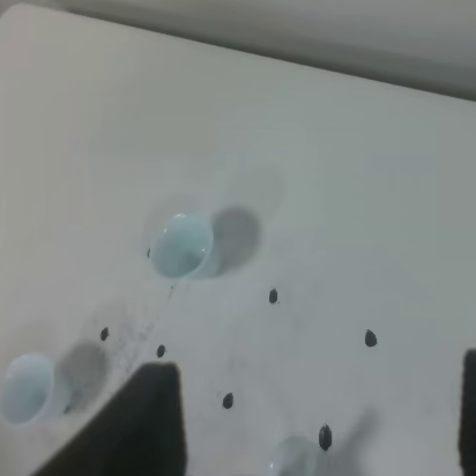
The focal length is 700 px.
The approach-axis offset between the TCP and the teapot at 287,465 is 0.273 m.
